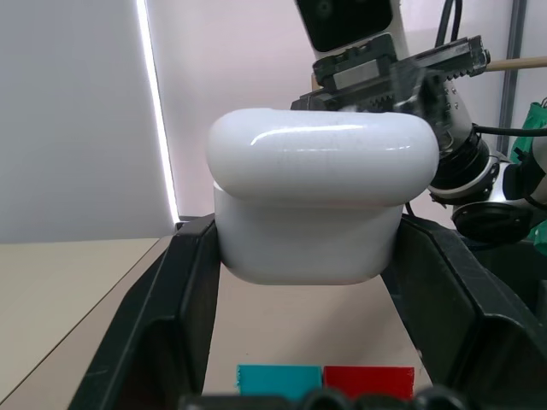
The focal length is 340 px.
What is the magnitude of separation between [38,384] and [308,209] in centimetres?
37.7

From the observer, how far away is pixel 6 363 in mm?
353

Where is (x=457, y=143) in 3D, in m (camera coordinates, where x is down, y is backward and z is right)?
(-0.049, -0.261, 0.144)

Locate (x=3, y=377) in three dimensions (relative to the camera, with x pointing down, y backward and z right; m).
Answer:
(0.173, -0.333, -0.272)

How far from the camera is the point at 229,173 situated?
2.85 inches

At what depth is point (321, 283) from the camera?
0.310 ft

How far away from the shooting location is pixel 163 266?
0.069 m

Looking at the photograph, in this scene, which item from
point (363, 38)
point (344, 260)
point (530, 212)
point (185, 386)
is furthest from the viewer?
point (530, 212)

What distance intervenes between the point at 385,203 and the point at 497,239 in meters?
0.304

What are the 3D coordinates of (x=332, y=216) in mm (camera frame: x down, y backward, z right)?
(2, -85, 15)

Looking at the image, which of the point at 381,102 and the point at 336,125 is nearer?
the point at 336,125

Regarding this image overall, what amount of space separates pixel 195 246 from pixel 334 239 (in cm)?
3.6

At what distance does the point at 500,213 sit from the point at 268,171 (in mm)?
306

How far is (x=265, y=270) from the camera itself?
0.302 feet

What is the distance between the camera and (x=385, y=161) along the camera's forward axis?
71 mm

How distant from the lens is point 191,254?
0.240 feet

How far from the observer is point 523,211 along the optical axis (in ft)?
0.960

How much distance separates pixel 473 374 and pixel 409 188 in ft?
0.127

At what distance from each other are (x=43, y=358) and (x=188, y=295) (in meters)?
0.402

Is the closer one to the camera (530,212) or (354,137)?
(354,137)

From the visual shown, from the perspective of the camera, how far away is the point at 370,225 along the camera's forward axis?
3.38 inches

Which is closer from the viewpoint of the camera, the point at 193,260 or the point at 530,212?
the point at 193,260

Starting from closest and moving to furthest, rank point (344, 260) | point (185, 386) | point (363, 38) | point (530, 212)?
1. point (185, 386)
2. point (344, 260)
3. point (363, 38)
4. point (530, 212)
